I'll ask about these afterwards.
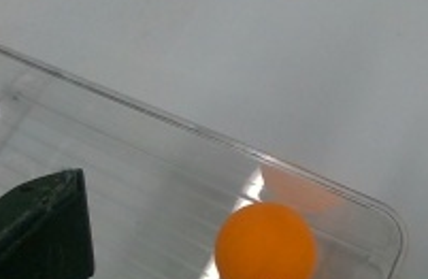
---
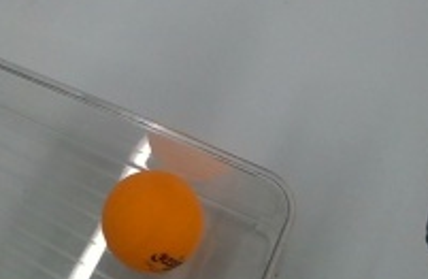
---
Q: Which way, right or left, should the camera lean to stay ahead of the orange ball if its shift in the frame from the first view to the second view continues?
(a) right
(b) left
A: b
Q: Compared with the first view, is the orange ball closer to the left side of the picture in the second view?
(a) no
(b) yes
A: b
